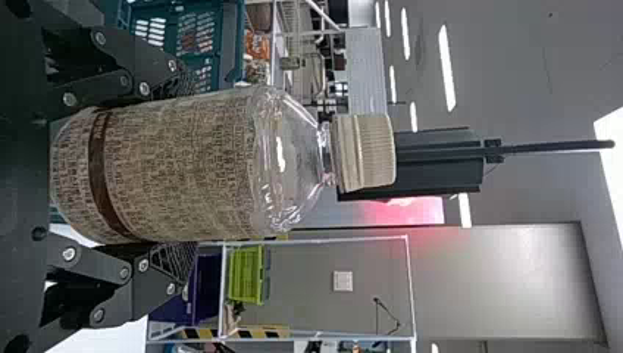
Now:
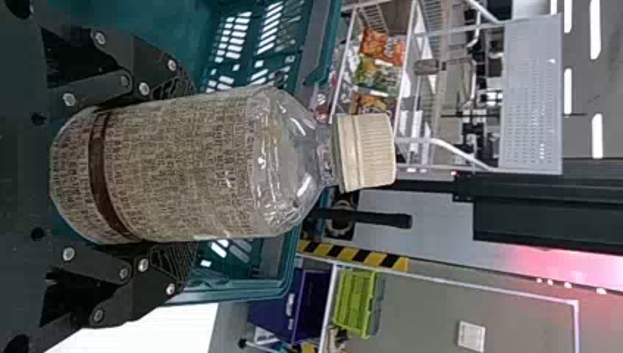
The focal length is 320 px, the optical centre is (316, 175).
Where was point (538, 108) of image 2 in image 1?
[372, 97]
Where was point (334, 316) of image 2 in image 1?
[229, 292]
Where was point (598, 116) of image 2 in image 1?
[413, 103]
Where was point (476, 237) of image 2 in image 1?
[340, 199]
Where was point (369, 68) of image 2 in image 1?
hidden
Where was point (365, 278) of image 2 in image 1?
[253, 252]
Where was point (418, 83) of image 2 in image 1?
[283, 76]
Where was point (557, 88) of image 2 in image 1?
[383, 82]
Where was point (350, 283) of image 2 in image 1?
[240, 259]
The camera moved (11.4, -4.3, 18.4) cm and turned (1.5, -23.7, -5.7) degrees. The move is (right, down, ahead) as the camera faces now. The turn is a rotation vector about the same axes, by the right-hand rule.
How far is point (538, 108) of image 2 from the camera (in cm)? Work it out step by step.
In image 1: (372, 97)
Lens distortion: small
With the camera's turn undone = (372, 97) rotated by (-1.5, 23.7, 5.7) degrees = (537, 107)
Parallax in x = 537 - 538 = -1 px, too small to triangulate
Depth: about 120.1 cm
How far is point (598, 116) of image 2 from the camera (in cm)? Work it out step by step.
In image 1: (413, 103)
Lens distortion: small
With the camera's turn undone = (413, 103) rotated by (-1.5, 23.7, 5.7) degrees = (598, 114)
Parallax in y = 114 - 116 = -2 px, too small to triangulate
Depth: about 484.0 cm
